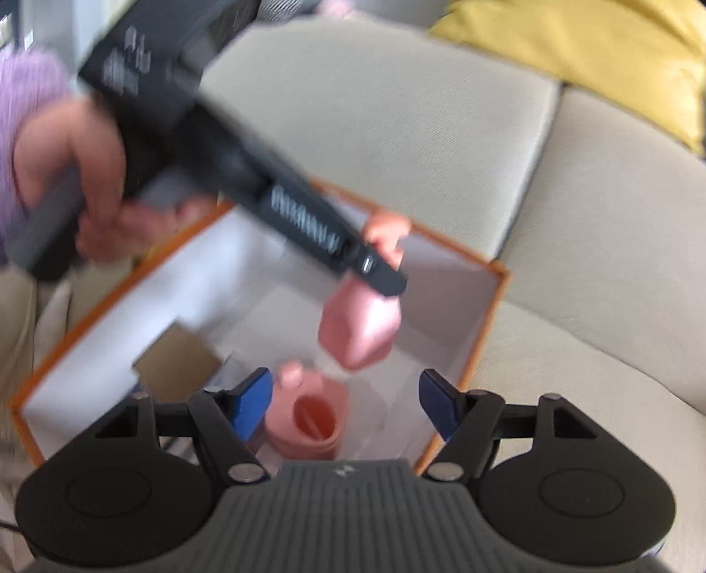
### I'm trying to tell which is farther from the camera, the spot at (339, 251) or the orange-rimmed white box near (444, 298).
orange-rimmed white box near (444, 298)

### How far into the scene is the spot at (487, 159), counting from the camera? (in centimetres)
38.1

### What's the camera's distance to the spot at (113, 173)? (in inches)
4.3

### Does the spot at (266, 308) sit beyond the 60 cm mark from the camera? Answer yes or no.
No

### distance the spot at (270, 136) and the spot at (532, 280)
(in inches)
17.9

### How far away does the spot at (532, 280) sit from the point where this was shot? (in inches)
15.7

